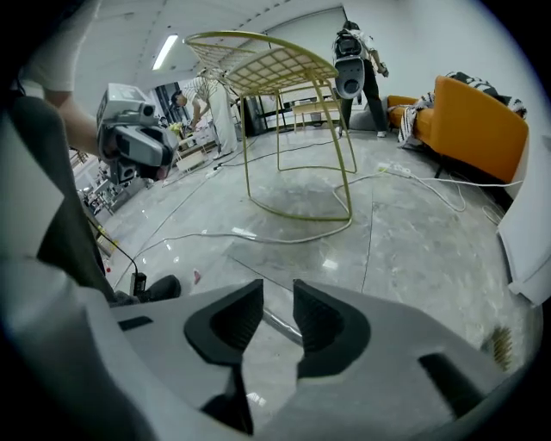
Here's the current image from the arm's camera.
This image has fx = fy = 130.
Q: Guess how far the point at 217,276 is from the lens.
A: ~348 mm
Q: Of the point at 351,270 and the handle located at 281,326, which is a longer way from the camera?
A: the point at 351,270
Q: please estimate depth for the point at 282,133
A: ~2209 mm
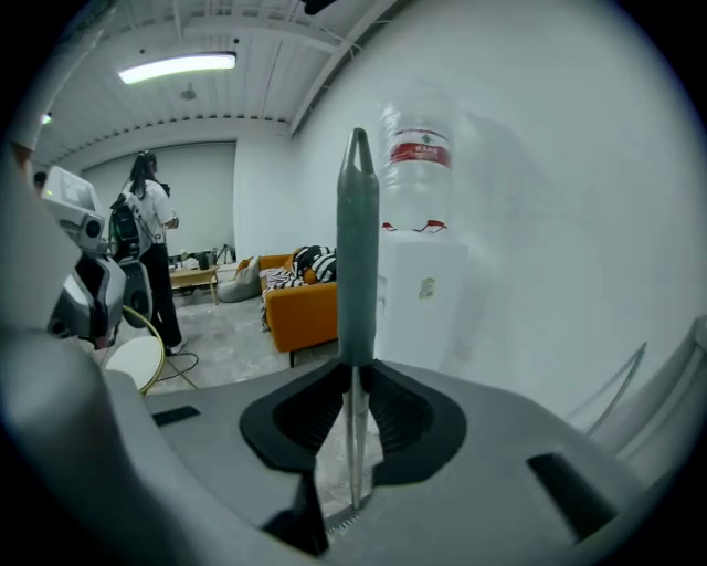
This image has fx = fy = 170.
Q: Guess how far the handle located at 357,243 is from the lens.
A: ~82 mm
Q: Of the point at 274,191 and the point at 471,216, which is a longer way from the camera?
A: the point at 274,191
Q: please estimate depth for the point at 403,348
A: ~492 mm
